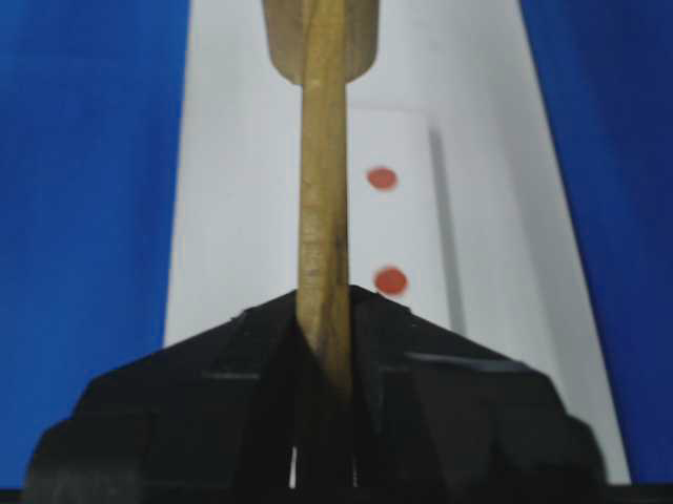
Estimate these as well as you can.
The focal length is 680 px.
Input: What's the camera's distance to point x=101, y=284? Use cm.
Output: Point x=101, y=284 sits about 36 cm away.
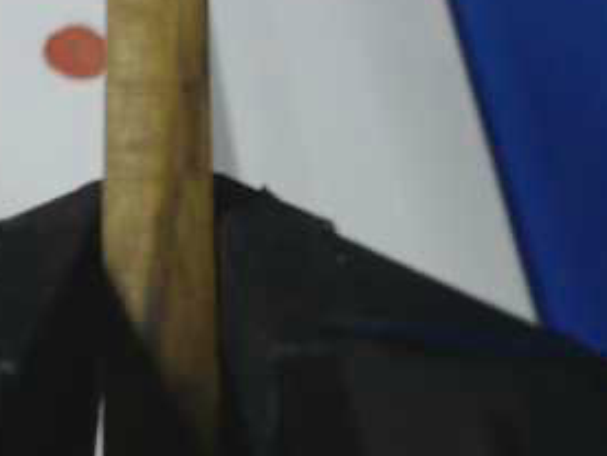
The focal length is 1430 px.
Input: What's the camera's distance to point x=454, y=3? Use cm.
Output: Point x=454, y=3 sits about 44 cm away.
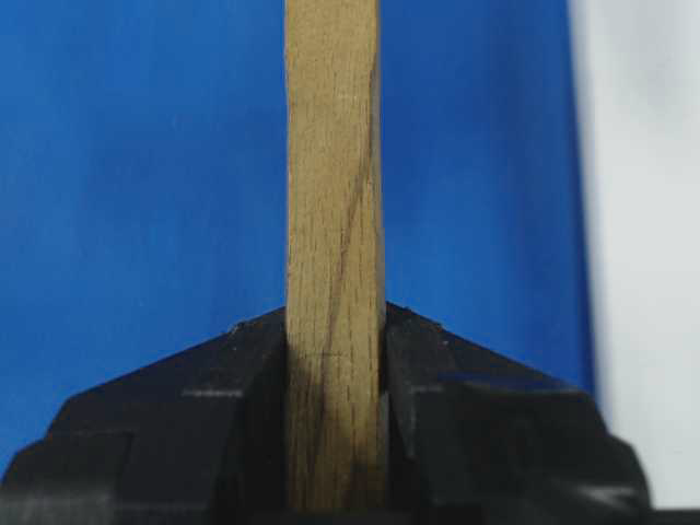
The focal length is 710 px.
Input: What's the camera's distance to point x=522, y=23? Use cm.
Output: Point x=522, y=23 sits about 28 cm away.
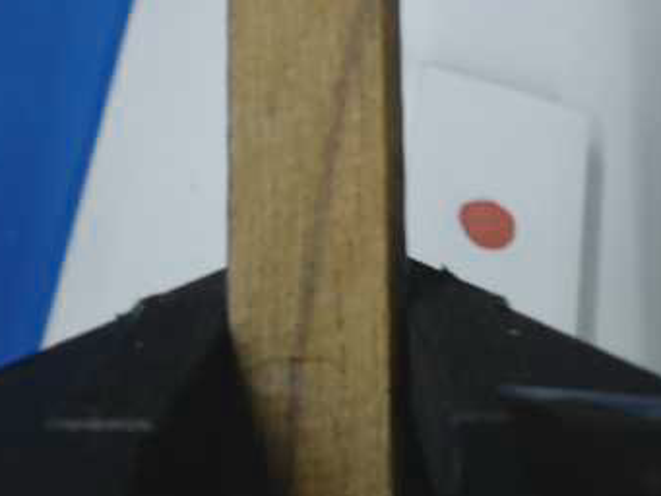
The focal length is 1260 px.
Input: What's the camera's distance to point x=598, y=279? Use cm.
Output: Point x=598, y=279 sits about 38 cm away.
